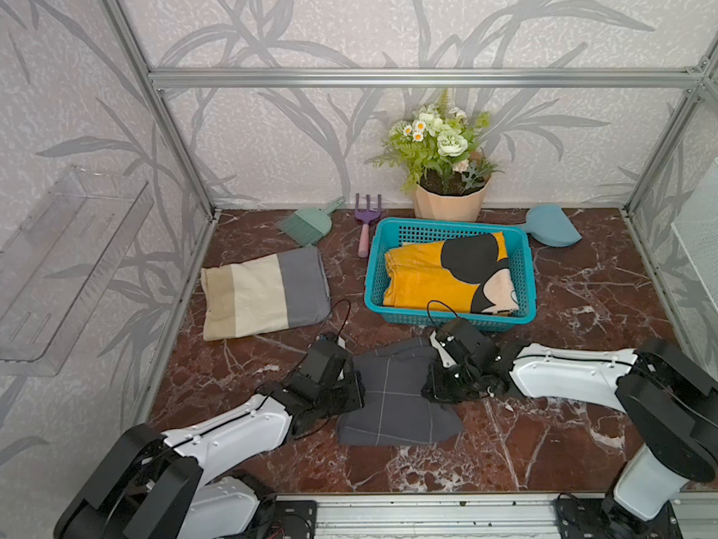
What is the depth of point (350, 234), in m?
1.177
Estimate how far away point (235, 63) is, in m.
0.957
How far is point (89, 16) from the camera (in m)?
0.812
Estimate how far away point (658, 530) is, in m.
0.742
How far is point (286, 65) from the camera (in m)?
0.957
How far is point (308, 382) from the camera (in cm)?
69.5
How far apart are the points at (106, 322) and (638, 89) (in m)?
1.228
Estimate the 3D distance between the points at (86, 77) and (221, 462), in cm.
72.5
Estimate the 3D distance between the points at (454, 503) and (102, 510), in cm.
55.9
